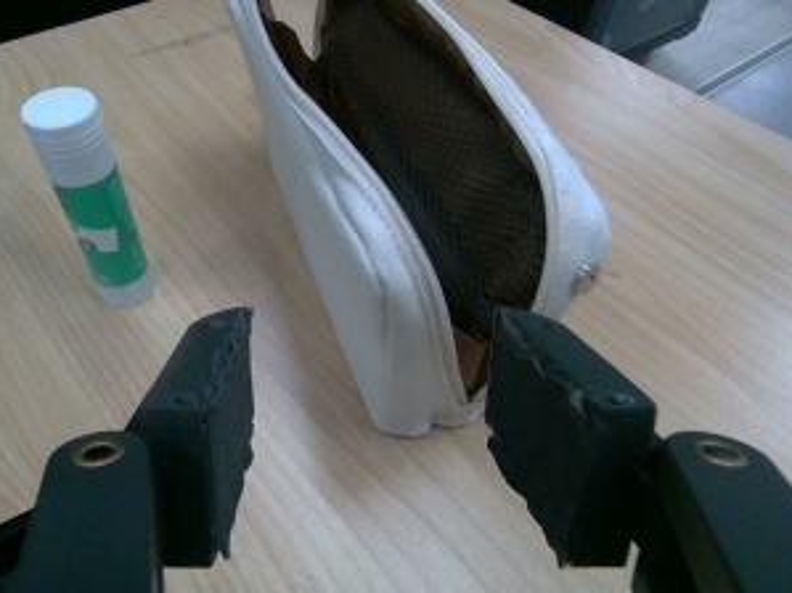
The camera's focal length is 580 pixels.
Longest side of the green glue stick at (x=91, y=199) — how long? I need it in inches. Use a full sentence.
In real life, the green glue stick at (x=91, y=199) is about 3.8 inches long.

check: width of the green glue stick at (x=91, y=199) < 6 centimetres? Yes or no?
yes

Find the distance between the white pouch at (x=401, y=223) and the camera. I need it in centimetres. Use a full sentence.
In this image, the depth of the white pouch at (x=401, y=223) is roughly 16.1 centimetres.

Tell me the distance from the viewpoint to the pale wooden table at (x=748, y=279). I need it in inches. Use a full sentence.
Relative to the camera, the pale wooden table at (x=748, y=279) sits at a depth of 11.0 inches.

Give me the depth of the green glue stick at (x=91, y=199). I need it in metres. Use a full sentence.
The estimated depth of the green glue stick at (x=91, y=199) from the camera is 0.215 metres.

